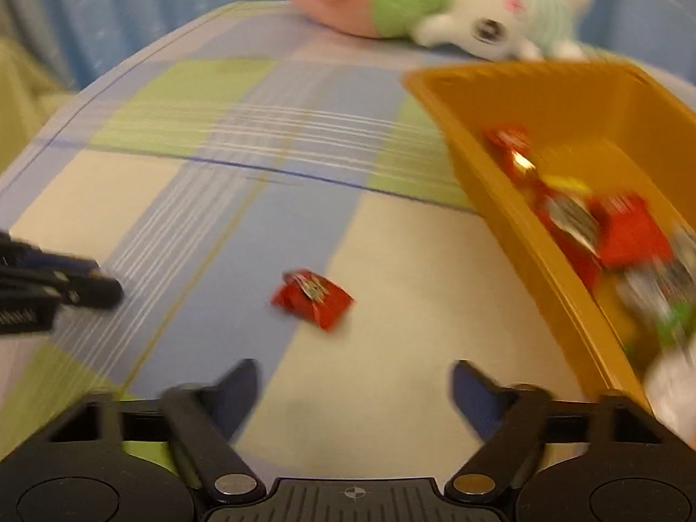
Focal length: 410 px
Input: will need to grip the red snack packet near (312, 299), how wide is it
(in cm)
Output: About 2.3 centimetres.
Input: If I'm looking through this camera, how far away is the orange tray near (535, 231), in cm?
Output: About 14.4 centimetres.
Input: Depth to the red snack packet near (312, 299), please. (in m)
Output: About 0.198 metres.
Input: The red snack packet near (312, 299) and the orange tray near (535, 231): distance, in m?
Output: About 0.108 metres.
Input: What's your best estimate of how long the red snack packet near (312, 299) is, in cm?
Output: About 3.5 centimetres.
